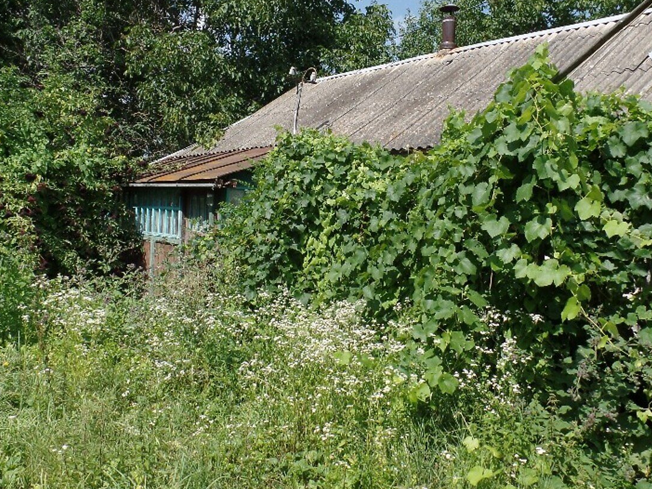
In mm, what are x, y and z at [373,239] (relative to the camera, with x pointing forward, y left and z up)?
(6096, -428, 47)

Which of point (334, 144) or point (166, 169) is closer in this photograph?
point (334, 144)

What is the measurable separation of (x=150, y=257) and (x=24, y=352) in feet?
18.2

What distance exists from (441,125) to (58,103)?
21.6ft

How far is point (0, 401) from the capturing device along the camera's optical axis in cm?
453

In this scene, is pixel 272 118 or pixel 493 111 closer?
pixel 493 111

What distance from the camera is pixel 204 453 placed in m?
3.81

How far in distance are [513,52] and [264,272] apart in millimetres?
6062

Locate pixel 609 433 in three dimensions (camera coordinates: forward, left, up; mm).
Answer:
(3629, -1526, -1015)

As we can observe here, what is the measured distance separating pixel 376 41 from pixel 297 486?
15.3 metres

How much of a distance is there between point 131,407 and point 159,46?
13565mm

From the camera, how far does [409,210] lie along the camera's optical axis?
553 cm

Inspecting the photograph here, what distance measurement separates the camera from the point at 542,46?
12.8 ft

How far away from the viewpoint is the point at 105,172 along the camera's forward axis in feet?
35.7

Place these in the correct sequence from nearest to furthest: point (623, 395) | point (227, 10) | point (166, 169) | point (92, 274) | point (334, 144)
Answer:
point (623, 395)
point (334, 144)
point (92, 274)
point (166, 169)
point (227, 10)

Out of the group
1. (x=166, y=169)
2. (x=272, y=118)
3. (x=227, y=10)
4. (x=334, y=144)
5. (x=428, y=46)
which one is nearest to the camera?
(x=334, y=144)

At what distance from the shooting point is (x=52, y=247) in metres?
9.92

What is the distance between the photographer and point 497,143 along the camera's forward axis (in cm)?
389

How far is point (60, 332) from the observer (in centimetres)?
592

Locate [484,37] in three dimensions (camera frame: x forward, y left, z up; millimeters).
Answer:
(19675, -4670, 6089)

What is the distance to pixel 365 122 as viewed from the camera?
10.5 meters

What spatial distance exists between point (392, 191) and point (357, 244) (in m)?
0.85

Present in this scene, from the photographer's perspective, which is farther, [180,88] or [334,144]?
[180,88]
